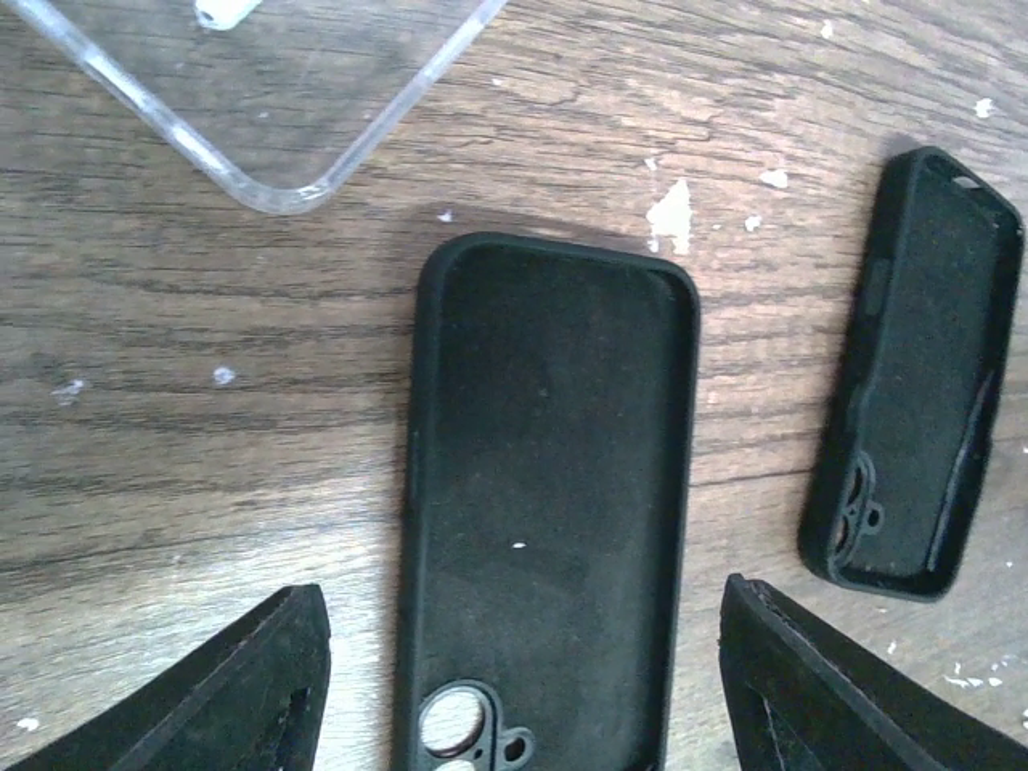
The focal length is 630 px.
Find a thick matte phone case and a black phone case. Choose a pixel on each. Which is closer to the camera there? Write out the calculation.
Thick matte phone case: pixel (554, 384), depth ≈ 15.9 cm
Black phone case: pixel (908, 434), depth ≈ 22.2 cm
Depths: 15.9 < 22.2
Closer: thick matte phone case
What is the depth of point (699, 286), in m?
0.181
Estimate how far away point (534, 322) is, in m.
0.155
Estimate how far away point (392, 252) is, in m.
0.141
